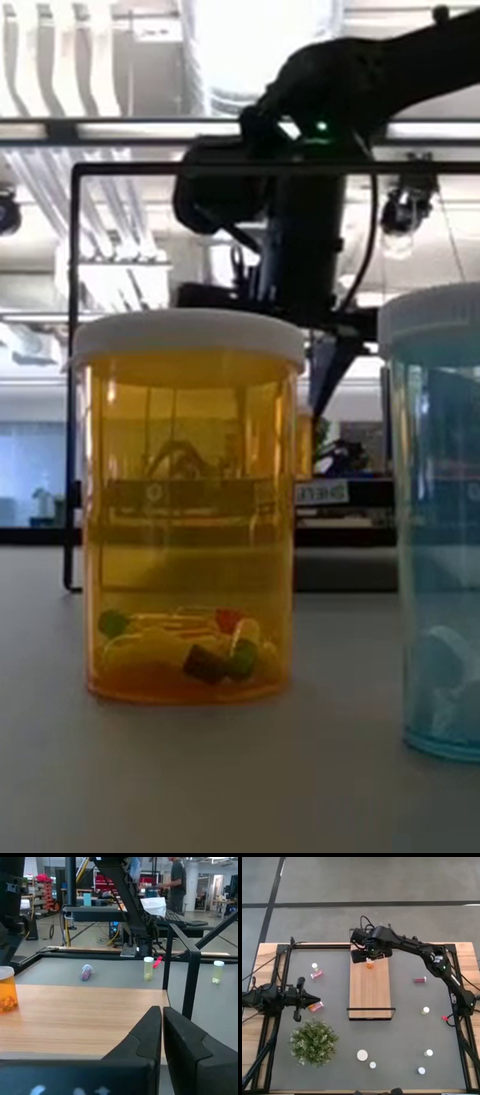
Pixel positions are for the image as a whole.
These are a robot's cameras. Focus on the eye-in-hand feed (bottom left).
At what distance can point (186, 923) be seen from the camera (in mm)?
1052

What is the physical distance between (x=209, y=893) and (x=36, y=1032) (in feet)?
11.25

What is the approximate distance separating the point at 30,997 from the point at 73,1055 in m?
0.18

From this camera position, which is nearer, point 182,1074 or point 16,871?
point 182,1074

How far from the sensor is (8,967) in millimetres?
406

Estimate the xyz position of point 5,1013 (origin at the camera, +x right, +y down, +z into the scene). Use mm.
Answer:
(-187, 62, 376)

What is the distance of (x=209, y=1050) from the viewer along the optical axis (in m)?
0.06

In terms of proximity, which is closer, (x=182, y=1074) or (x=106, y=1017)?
(x=182, y=1074)

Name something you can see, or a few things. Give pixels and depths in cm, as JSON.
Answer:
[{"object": "orange bottle", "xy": [2, 992], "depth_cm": 36.5}]

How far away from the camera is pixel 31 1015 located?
37.0 centimetres

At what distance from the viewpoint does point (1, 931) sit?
305 millimetres

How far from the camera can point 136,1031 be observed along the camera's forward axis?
76 millimetres

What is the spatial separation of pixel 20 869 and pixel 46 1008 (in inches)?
8.52

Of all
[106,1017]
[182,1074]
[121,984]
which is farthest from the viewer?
[121,984]

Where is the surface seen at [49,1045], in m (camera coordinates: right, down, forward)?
(-0.095, 0.096, 0.305)

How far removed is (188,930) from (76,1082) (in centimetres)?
107.4

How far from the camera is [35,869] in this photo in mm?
3310

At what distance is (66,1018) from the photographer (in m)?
0.36
